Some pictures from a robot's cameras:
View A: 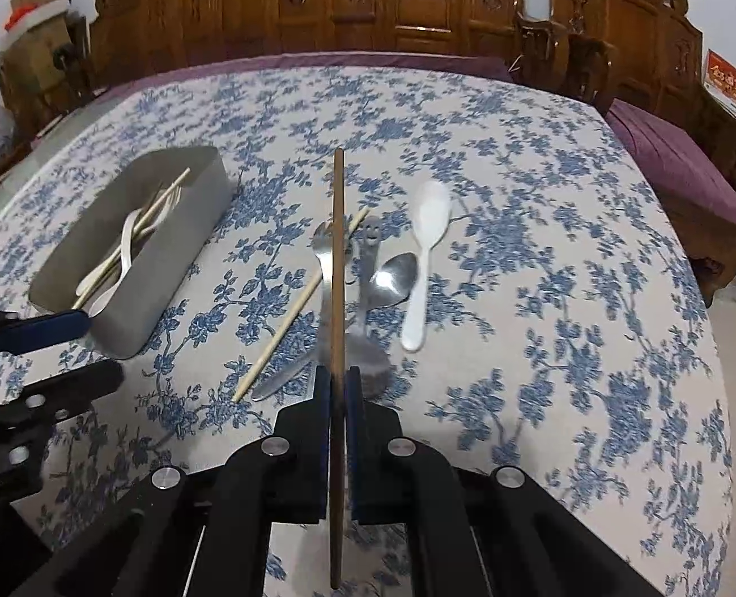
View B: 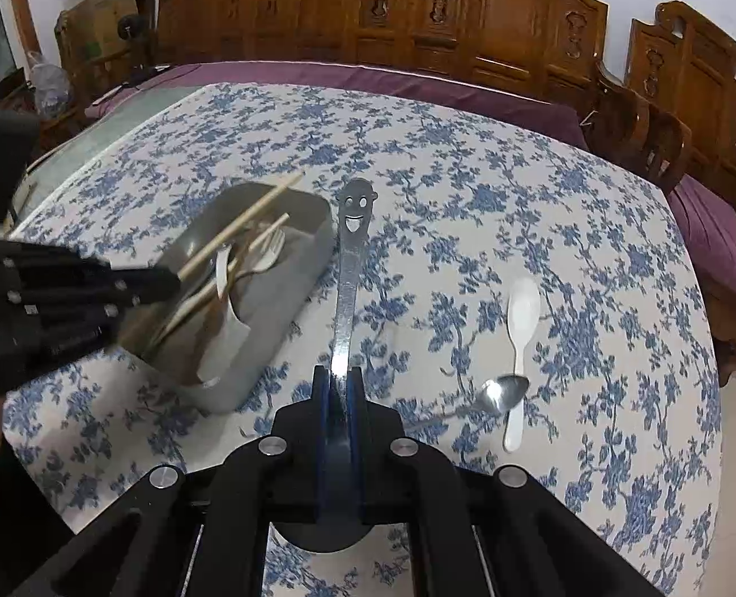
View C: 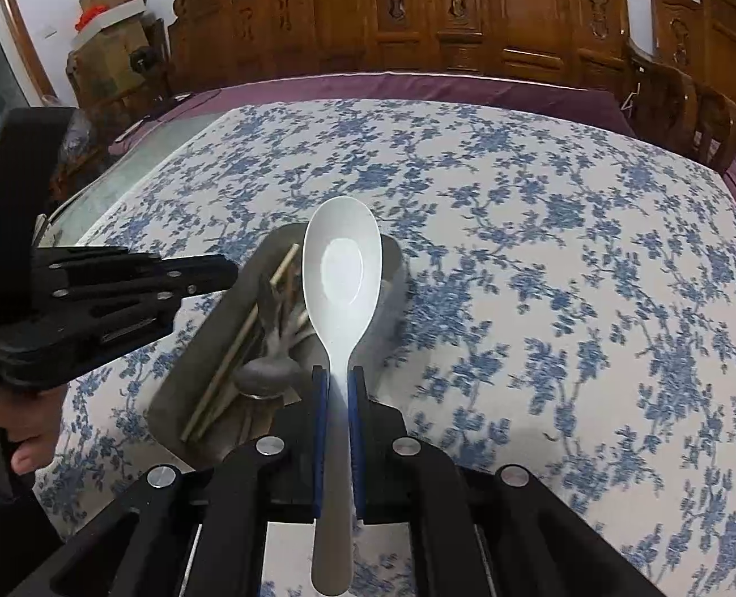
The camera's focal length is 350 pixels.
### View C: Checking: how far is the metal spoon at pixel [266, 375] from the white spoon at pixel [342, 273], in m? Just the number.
0.107

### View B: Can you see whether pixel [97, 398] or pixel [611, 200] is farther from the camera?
pixel [611, 200]

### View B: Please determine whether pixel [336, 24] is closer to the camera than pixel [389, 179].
No

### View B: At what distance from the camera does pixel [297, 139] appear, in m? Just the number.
0.491

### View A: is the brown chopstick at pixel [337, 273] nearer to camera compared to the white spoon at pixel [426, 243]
Yes

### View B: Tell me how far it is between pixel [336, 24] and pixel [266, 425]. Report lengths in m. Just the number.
1.412

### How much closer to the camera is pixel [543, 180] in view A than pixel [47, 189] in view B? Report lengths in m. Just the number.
0.125

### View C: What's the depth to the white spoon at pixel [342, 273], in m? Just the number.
0.140

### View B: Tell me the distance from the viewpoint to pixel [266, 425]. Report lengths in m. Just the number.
0.239

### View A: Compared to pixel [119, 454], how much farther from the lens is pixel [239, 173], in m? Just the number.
0.176

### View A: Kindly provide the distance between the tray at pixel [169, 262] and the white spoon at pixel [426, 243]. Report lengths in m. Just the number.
0.202

